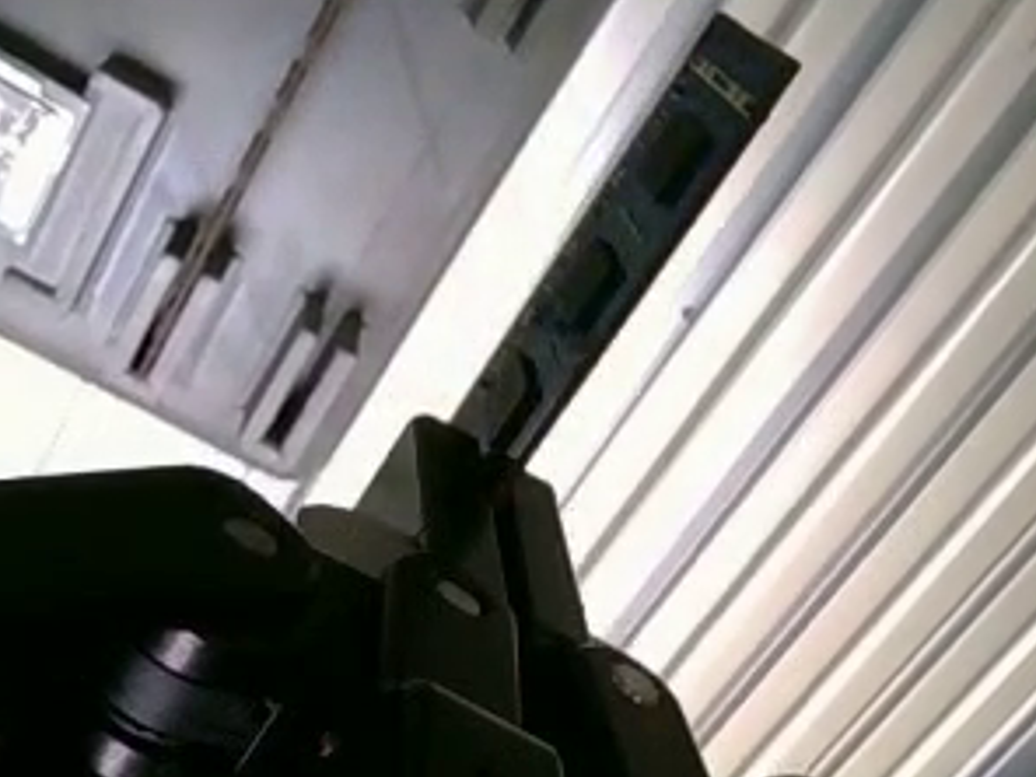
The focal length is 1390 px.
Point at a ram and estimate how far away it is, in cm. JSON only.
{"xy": [621, 243], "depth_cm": 14.0}
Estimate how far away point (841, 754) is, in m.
0.410
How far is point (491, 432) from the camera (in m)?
0.154
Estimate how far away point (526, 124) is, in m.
0.318
